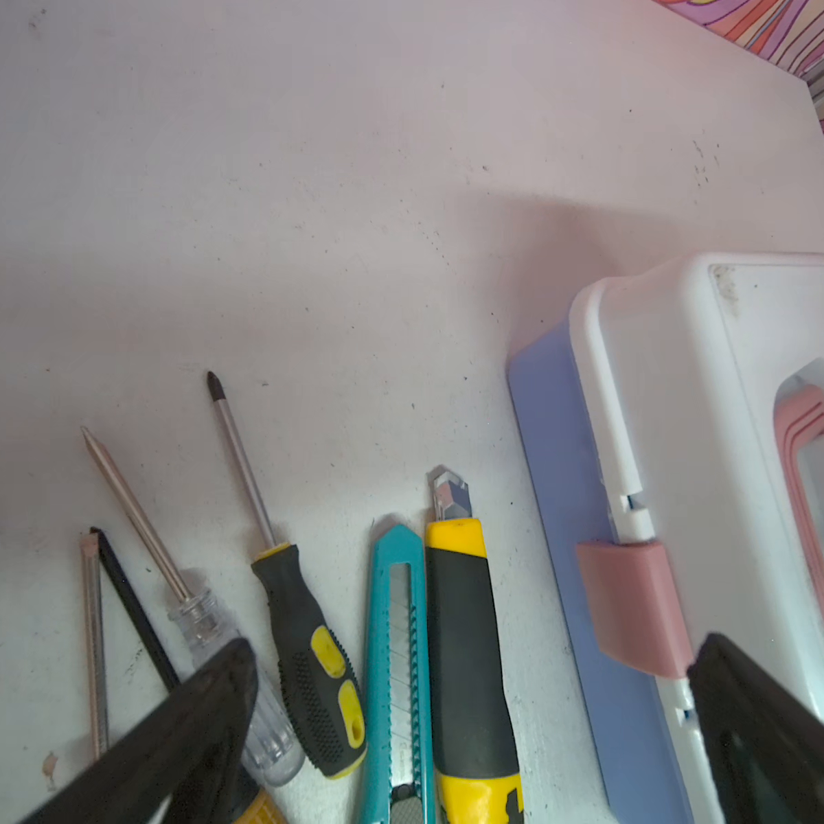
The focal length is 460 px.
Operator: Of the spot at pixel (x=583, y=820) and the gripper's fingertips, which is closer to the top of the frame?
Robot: The gripper's fingertips are closer to the top edge than the spot at pixel (x=583, y=820).
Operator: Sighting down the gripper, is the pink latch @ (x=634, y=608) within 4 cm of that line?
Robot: no
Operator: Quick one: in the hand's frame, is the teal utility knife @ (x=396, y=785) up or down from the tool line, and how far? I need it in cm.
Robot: It's 12.8 cm down.
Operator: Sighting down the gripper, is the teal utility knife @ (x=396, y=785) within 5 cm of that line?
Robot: no
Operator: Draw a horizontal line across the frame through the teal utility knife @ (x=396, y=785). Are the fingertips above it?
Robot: Yes.
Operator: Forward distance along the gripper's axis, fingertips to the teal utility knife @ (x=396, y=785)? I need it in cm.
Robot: 4.3 cm or so.
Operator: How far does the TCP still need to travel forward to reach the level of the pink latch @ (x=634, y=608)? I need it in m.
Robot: 0.071 m.
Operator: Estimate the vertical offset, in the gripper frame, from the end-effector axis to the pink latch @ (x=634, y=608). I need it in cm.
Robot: Move the gripper 6.5 cm down.
